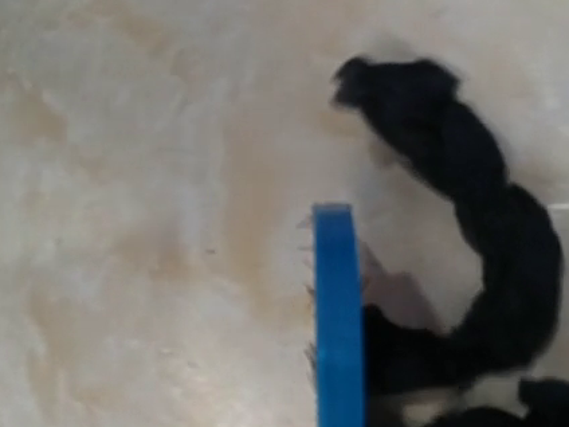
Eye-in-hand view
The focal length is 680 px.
(1) Find which of the surface at (375, 108) and the surface at (314, 230) lies farther from the camera. Tell me briefly.
Solution: The surface at (375, 108), by depth.
(2) How do the surface at (307, 105) and the surface at (54, 153) compare, which is closer to the camera? Tell me briefly.
Solution: The surface at (307, 105), I think.
(3) How far is it from the surface at (82, 321) over to the surface at (307, 105)? Tell me briefly.
Solution: My estimate is 11.3 cm.
(4) depth from camera for the surface at (204, 222)
Tell me briefly.
Solution: It's roughly 22.9 cm from the lens.
